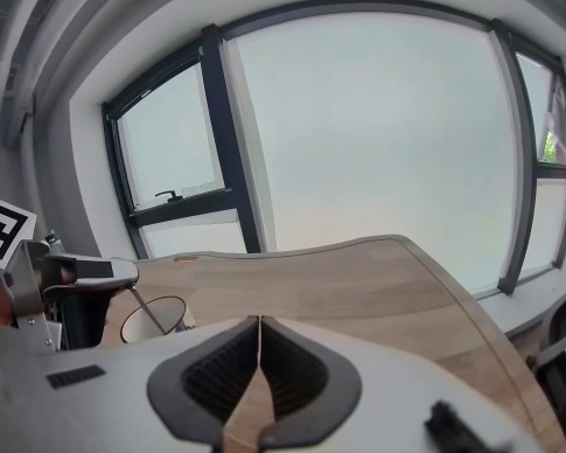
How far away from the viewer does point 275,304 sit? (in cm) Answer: ~29 cm
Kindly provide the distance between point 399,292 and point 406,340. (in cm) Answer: ~10 cm
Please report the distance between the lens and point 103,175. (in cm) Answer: ~80 cm
